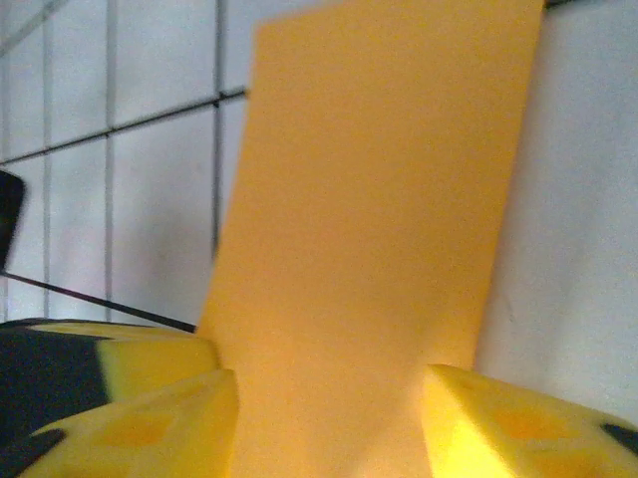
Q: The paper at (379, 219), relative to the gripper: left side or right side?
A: right
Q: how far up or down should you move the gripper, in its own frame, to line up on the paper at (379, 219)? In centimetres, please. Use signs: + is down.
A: -2.6
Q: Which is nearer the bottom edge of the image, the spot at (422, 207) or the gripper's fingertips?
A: the gripper's fingertips
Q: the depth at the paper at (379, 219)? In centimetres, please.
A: 11.8
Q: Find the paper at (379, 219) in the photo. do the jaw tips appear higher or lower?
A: lower
